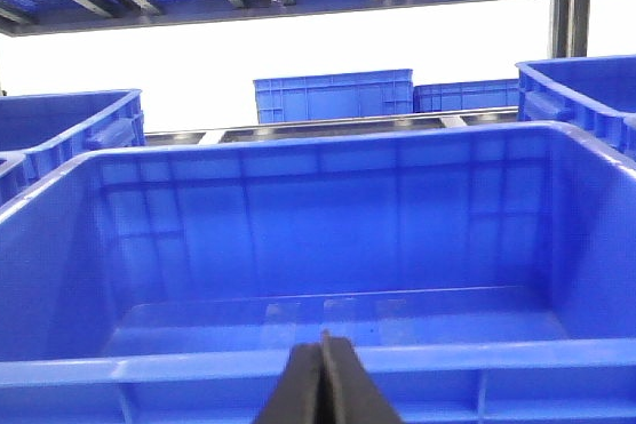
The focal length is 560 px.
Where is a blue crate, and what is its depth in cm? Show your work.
Pixel: (376, 93)
Opposite edges: (256, 102), (412, 91)
Size in the image = √((412 - 256)² + (102 - 91)²) = 156 px
Actual size ≈ 41.8 cm
Distance from the camera = focal length × actual size / size in the image = 560 × 41.8 / 156 = 150.1 cm
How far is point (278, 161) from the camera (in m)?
0.499
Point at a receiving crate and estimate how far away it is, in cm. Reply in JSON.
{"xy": [71, 134], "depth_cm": 58.8}
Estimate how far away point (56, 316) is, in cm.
42.6
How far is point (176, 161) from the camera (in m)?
0.504
